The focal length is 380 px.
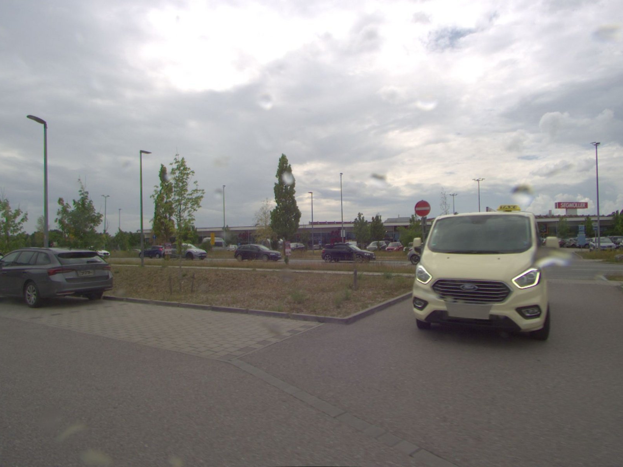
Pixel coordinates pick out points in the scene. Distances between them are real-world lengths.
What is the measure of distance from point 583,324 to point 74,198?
22.1 m

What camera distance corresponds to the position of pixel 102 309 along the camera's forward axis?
29.8ft

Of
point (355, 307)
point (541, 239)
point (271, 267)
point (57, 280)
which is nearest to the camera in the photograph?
point (541, 239)

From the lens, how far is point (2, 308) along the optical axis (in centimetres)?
939

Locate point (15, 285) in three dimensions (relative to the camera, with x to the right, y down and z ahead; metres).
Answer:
(-7.79, 1.31, 10.09)

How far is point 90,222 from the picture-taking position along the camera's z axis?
20.5m

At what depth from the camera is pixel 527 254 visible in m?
5.59

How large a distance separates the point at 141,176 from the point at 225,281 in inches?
413

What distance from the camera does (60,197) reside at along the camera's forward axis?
3482 centimetres

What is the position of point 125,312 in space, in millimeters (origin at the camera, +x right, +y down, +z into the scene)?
(-4211, 1724, 8666)

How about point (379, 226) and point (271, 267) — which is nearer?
point (271, 267)

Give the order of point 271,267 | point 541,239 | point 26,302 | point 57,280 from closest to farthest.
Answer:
point 541,239 < point 57,280 < point 26,302 < point 271,267

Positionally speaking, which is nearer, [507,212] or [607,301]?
[507,212]

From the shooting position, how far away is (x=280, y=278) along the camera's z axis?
55.4ft

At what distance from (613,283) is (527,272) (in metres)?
11.1

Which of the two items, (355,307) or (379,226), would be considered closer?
(355,307)

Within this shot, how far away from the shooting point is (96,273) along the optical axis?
10056mm

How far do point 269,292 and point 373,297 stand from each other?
3.34 meters

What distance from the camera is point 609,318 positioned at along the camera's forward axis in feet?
23.7

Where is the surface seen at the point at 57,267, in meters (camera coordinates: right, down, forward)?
(-6.28, 0.80, 9.49)

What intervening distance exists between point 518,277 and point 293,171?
65.8 feet

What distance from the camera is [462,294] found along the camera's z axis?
17.8 feet

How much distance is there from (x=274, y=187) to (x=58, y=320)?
661 inches
